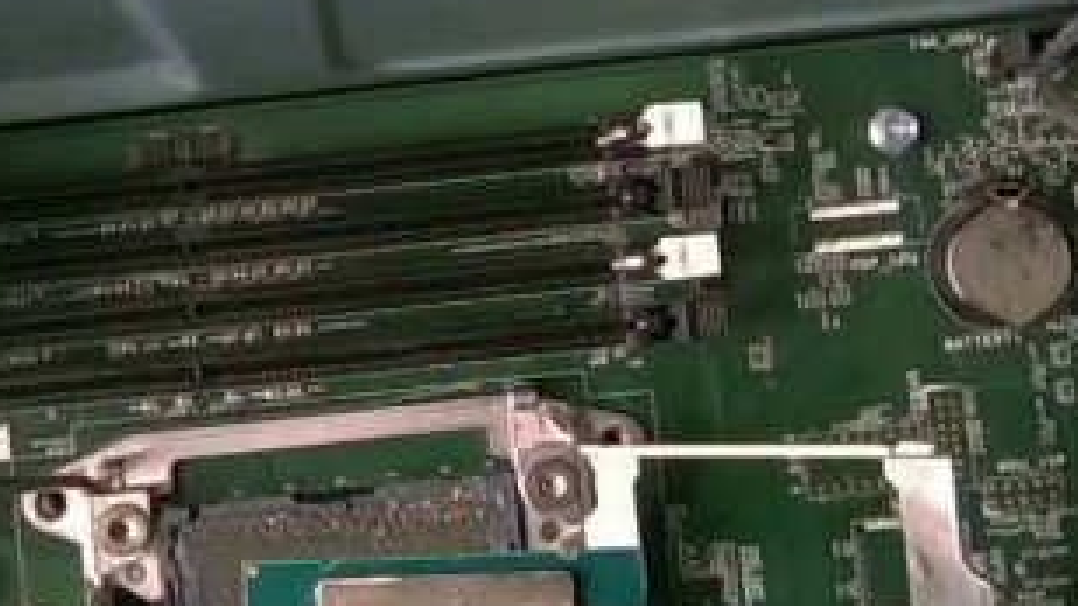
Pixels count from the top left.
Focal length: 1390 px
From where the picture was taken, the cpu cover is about 177 millimetres away.
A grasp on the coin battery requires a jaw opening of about 22 millimetres.
